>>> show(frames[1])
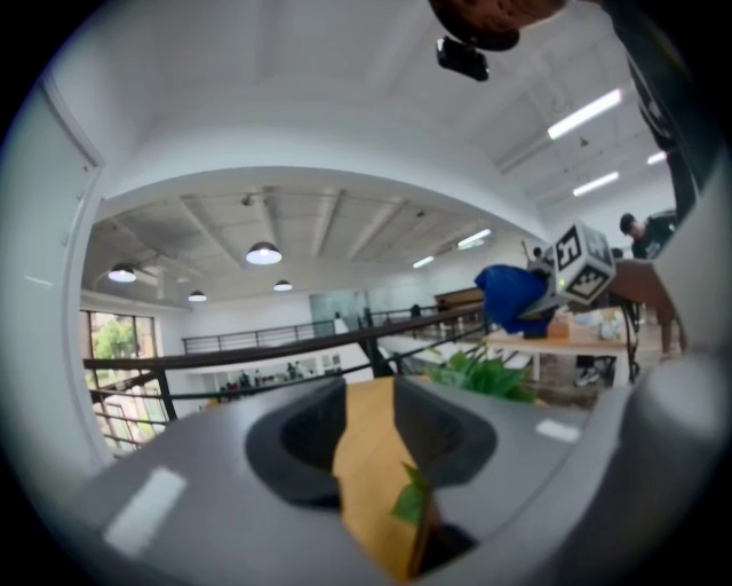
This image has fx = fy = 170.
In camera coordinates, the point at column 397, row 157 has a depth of 1.38 meters.
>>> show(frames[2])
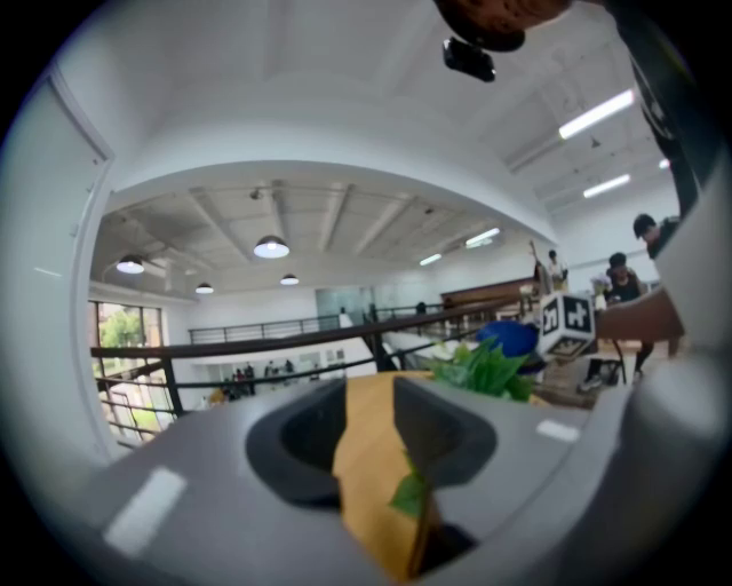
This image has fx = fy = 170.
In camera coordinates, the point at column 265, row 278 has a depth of 6.05 meters.
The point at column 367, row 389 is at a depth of 0.70 meters.
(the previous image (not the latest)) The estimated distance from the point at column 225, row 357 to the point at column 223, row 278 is 6.65 meters.
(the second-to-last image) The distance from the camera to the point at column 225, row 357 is 0.74 meters.
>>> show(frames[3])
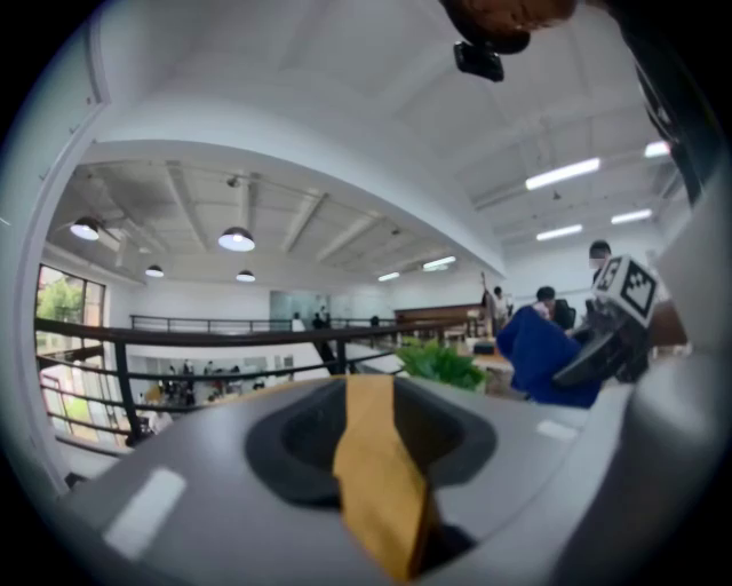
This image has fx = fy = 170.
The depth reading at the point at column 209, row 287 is 4.75 meters.
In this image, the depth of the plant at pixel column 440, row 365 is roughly 0.35 meters.
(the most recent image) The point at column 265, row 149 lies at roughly 0.88 meters from the camera.
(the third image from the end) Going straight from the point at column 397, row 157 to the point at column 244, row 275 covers 6.64 meters.
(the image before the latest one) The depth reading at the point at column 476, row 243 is 5.33 meters.
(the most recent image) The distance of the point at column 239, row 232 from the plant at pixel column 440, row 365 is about 2.80 meters.
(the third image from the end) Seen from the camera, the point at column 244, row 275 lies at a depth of 5.74 meters.
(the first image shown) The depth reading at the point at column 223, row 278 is 5.40 meters.
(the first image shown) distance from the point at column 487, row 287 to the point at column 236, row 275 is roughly 7.47 meters
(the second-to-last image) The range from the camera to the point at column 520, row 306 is 2.11 meters.
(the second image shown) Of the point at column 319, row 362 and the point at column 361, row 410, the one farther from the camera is the point at column 319, row 362.
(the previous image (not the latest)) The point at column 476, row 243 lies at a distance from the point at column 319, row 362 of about 7.65 meters.
